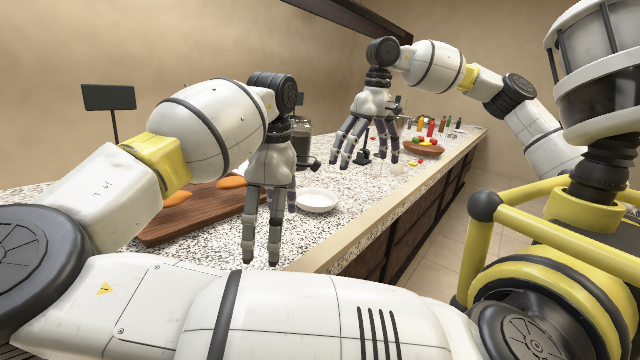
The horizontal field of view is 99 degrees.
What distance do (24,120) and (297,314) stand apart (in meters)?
3.79

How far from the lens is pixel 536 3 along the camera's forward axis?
479.4cm

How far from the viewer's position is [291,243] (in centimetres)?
92.8

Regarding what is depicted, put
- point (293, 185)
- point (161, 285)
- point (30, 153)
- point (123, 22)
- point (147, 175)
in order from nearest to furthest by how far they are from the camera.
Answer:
1. point (161, 285)
2. point (147, 175)
3. point (293, 185)
4. point (30, 153)
5. point (123, 22)

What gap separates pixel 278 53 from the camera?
4975 mm

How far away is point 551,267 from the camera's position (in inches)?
15.26

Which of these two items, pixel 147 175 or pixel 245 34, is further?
pixel 245 34

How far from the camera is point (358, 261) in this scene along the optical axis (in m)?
1.39

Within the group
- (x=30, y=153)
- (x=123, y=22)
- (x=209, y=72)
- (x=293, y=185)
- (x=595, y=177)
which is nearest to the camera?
(x=595, y=177)

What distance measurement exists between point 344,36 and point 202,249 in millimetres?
6719

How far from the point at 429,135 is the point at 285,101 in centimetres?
304.5

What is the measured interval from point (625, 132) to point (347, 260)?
0.75 metres

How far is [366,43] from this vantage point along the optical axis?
6693 millimetres

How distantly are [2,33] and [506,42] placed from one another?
6980 mm

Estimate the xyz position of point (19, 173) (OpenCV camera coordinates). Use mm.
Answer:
(-2995, -65, 2730)

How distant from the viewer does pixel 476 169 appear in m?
5.92

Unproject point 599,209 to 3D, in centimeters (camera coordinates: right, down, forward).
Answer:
(47.4, 5.0, 46.4)

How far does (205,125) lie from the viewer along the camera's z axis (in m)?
0.38

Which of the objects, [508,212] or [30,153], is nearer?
[508,212]

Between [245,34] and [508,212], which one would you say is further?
[245,34]

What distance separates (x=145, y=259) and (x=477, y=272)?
512 millimetres

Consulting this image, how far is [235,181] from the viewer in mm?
1121

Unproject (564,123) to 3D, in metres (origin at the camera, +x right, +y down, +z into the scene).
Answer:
(0.439, -0.102, 0.492)
